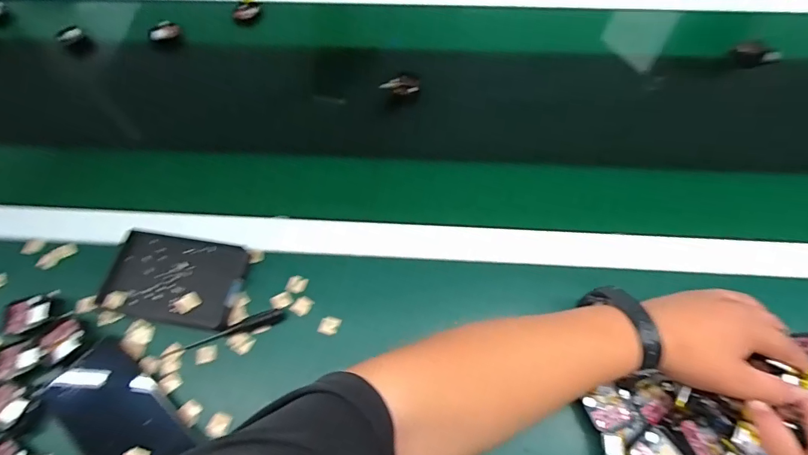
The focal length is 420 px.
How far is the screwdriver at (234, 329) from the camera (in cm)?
42.0
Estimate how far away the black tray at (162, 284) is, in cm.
44.0
